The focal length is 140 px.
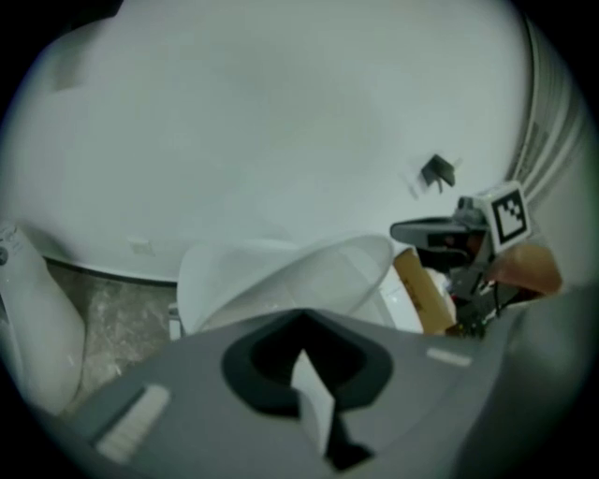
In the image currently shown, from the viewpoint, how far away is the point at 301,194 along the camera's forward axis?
0.405 meters

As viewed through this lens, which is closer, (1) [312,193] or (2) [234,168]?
(2) [234,168]

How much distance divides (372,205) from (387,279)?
21.05 inches

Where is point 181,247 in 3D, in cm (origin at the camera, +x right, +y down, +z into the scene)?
(-43.5, 2.5, 42.0)

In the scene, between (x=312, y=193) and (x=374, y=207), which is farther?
(x=374, y=207)

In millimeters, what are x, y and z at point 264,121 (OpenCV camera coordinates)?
(-74, -242, 229)

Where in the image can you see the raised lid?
[280, 272]

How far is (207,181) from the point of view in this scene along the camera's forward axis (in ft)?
0.950

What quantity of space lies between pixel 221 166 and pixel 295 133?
182 millimetres

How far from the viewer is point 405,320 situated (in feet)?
2.122

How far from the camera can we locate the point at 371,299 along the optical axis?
0.714 meters

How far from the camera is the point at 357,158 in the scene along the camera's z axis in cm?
34.9

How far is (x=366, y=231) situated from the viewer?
68.0 cm

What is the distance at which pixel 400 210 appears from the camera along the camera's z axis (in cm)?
61.9

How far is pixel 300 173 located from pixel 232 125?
0.197 m

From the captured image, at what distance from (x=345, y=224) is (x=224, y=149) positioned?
505 millimetres

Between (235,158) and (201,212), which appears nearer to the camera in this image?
(235,158)

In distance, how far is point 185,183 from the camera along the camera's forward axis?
0.273m
